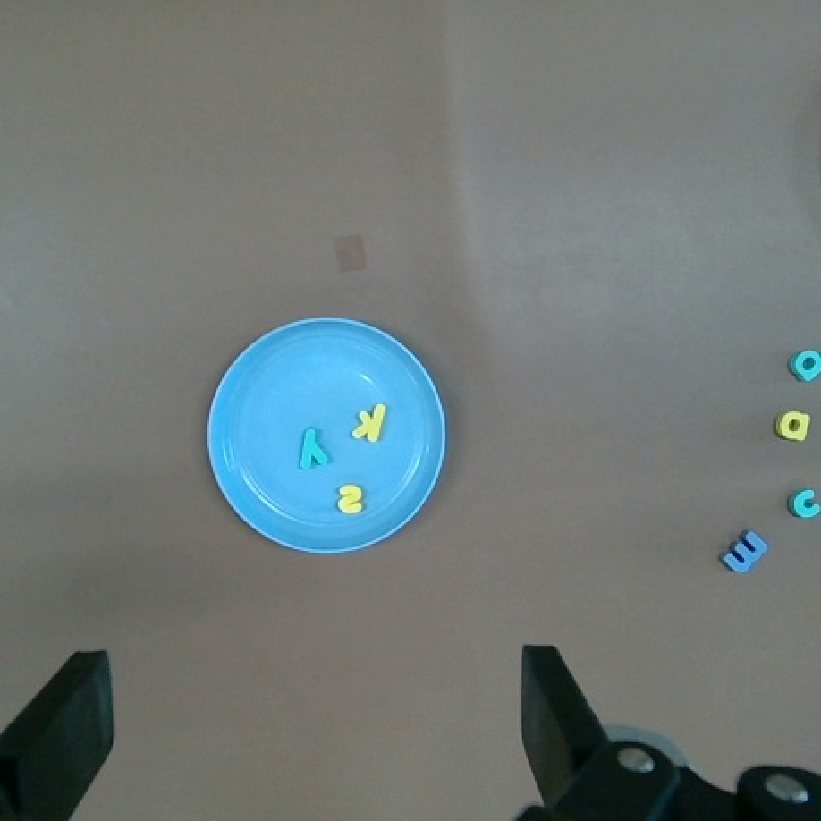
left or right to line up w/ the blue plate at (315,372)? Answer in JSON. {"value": "left"}
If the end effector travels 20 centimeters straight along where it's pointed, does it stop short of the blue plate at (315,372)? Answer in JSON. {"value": true}
